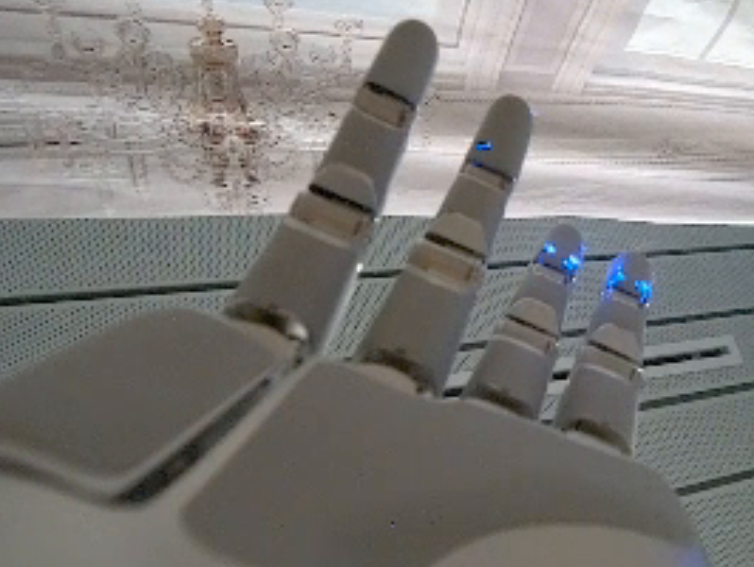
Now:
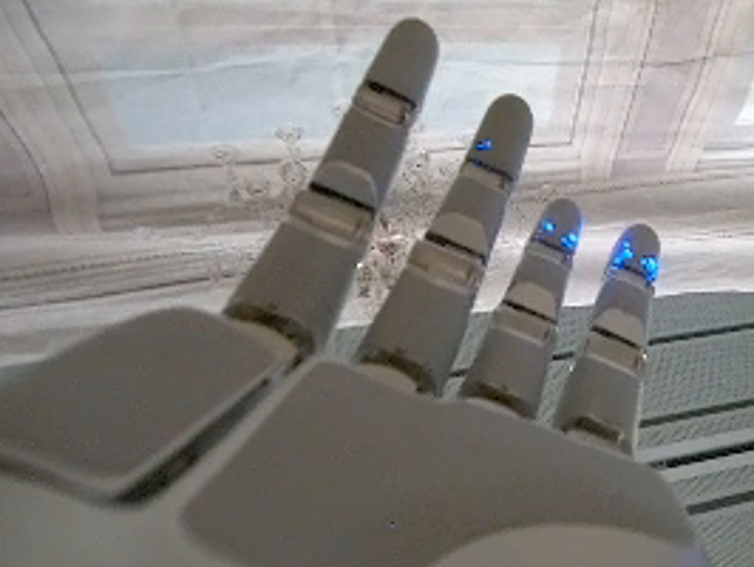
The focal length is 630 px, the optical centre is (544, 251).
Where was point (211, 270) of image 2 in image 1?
[30, 135]
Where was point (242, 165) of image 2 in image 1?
[68, 16]
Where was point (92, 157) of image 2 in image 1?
out of view
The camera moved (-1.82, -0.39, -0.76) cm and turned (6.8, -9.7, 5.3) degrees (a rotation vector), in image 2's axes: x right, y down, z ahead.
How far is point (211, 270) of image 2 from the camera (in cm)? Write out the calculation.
Same point in image 1: (30, 135)
Lens distortion: small, but non-square pixels can throw off triangulation
Estimated depth ≈ 60.9 cm
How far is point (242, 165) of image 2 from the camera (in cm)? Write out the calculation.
Same point in image 1: (68, 16)
Lens distortion: small, but non-square pixels can throw off triangulation
Estimated depth ≈ 54.0 cm
